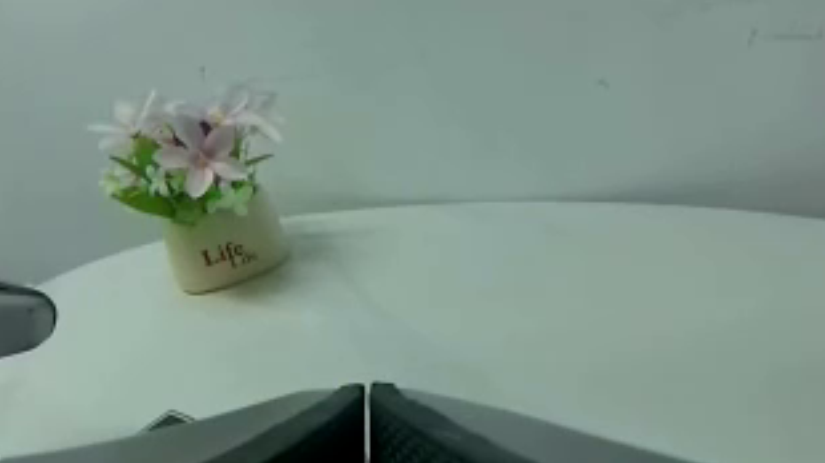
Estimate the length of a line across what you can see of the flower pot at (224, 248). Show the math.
Physical size ~ 11.6 cm
Edge pixels: (170, 264), (281, 225)
Size in the image = sqrt((281 - 170)**2 + (264 - 225)**2) = 118 px
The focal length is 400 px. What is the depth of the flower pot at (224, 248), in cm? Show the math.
Distance from the camera = focal length * physical size / size in the image = 400 * 11.6 / 118 = 39.3 cm
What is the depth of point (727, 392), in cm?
16.4
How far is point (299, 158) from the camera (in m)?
0.531
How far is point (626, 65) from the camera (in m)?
0.350
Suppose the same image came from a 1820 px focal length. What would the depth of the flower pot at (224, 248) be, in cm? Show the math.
Distance from the camera = focal length * physical size / size in the image = 1820 * 11.6 / 118 = 178.9 cm
